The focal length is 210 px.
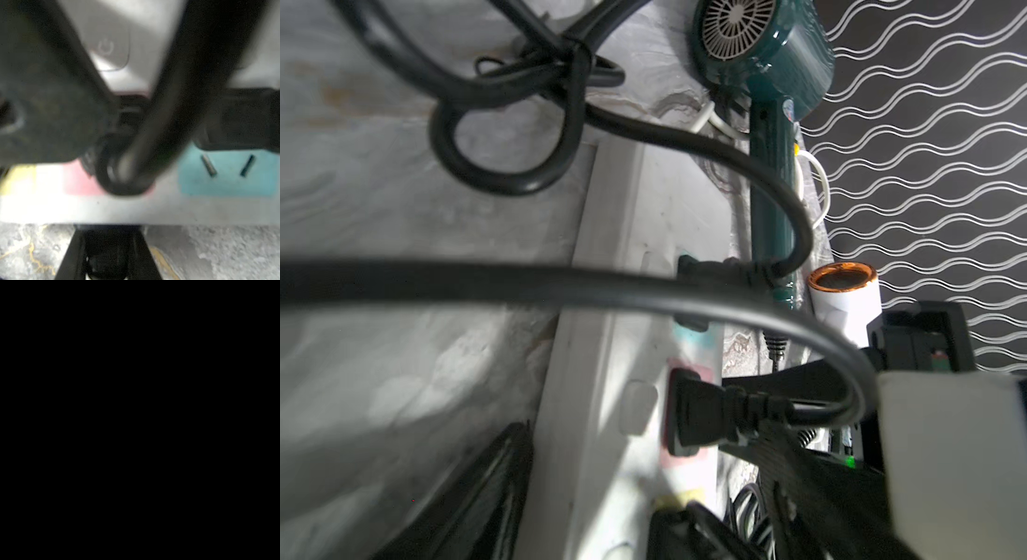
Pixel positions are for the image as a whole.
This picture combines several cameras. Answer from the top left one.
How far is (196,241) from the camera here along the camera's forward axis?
11.7 centimetres

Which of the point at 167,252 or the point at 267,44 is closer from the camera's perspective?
the point at 267,44

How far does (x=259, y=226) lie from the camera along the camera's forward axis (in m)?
0.119

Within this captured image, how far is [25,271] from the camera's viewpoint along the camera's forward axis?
0.108m

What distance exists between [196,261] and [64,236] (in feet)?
0.221

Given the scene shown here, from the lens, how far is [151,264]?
7.7 cm

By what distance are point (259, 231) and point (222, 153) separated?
5.5 centimetres

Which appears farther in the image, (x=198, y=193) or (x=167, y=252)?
(x=167, y=252)

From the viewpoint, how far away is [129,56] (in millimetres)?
72

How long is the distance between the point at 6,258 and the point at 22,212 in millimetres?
48

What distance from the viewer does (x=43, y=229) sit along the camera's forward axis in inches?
4.15

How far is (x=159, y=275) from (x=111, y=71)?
64 millimetres

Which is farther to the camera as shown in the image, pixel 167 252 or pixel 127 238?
pixel 167 252

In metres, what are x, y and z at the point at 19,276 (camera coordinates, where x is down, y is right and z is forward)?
(0.065, -0.063, 0.109)

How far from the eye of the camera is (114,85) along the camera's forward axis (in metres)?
0.073

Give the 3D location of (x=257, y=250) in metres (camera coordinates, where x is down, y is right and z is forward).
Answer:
(0.050, 0.057, 0.122)

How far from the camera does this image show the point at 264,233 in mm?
120

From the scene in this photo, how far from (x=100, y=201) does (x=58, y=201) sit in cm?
1.6

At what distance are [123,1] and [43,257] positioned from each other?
116 mm

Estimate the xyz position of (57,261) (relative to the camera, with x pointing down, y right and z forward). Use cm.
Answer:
(5.7, -4.3, 11.0)

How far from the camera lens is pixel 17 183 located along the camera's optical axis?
0.248ft
